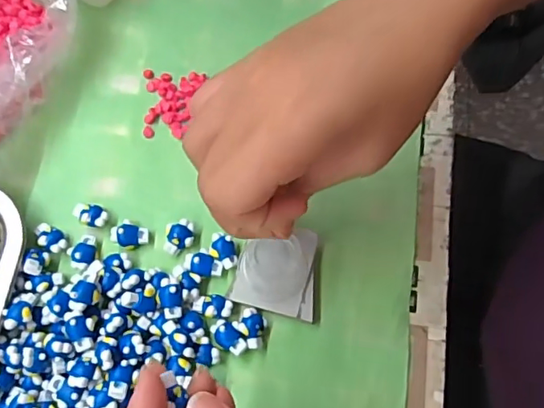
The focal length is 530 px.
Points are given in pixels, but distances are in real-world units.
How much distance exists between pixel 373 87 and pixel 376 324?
0.484 feet

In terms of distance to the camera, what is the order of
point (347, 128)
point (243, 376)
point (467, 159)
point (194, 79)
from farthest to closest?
1. point (467, 159)
2. point (194, 79)
3. point (243, 376)
4. point (347, 128)

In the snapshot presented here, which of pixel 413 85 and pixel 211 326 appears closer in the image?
pixel 413 85

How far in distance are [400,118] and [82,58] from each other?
230 mm

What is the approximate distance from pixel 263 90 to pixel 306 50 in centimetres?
2.4

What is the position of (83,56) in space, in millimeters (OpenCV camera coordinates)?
(-127, -97, 350)

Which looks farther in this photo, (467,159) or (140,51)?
(467,159)

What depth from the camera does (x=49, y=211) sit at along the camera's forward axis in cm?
31.5

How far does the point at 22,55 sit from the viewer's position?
305 millimetres

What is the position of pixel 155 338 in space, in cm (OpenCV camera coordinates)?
(-6.6, 7.5, 28.2)

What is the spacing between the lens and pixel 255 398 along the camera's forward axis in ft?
0.928

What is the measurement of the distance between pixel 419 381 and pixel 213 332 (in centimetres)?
11.6

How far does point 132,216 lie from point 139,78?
0.096 m

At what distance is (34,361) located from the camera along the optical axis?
263 millimetres

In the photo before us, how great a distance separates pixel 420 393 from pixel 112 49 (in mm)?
289

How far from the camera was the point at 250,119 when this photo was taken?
0.206 metres

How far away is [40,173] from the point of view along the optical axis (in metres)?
0.322

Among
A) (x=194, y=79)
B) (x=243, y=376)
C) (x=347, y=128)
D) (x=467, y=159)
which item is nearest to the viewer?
(x=347, y=128)

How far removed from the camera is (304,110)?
19.6 cm

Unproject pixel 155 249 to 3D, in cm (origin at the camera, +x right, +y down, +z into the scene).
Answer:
(-7.2, 2.8, 31.2)

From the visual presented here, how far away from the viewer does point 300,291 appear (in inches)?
11.62

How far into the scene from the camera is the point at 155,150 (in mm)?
331

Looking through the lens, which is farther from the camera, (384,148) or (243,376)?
(243,376)
